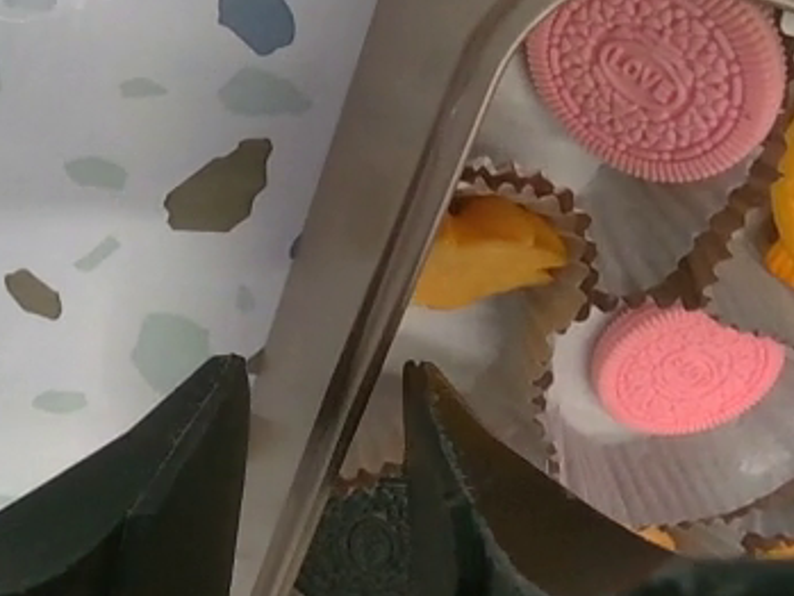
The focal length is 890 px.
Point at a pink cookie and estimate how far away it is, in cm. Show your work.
Location: (672, 371)
Opposite edges: (592, 370), (781, 370)
Size in pixels = 781 - 592 = 189 px
Physical size ≈ 4.4 cm
Depth = focal length * physical size / size in pixels = 890 * 4.4 / 189 = 20.7 cm
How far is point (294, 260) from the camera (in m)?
0.19
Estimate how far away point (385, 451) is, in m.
0.19
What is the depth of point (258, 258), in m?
0.19
